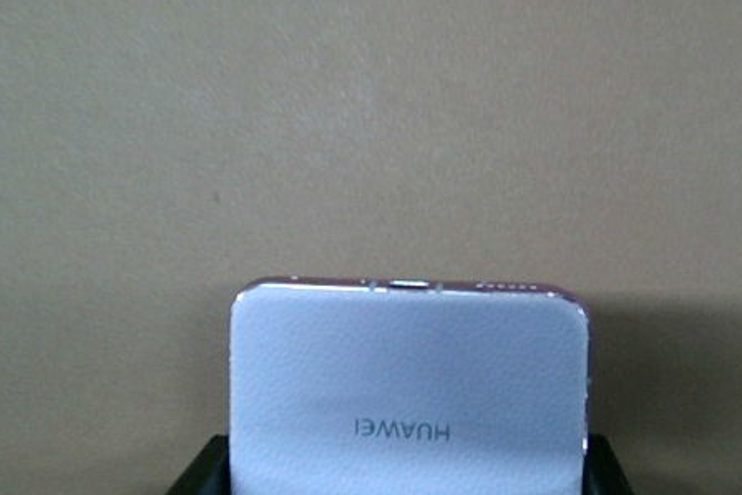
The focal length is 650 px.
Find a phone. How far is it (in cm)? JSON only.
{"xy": [407, 414], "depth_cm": 12.4}
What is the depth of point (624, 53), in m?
0.156
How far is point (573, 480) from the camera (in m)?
0.124
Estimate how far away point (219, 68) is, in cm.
15.7
